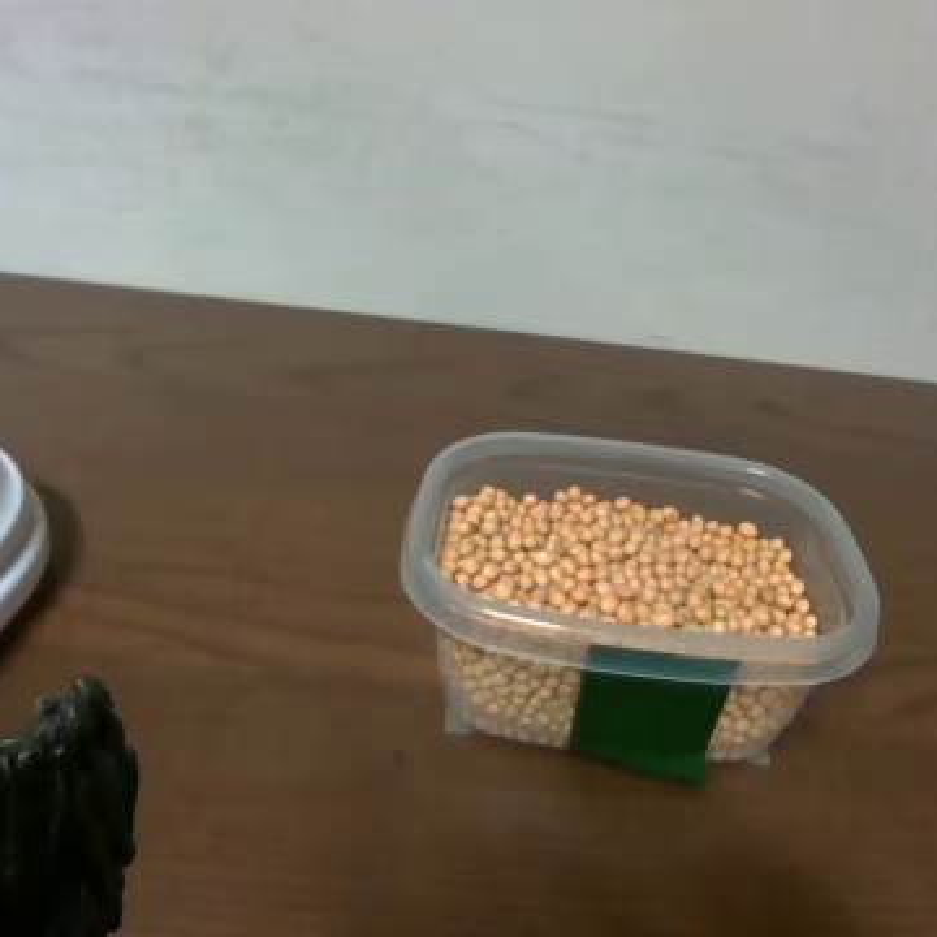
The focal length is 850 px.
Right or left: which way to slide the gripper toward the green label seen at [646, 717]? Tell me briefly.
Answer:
From what I can see, right.
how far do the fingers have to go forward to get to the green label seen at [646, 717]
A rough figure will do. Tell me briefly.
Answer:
Estimated 0.14 metres.
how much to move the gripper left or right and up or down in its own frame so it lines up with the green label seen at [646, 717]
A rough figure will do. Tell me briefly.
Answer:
Move 0.04 metres right and 0.12 metres down.
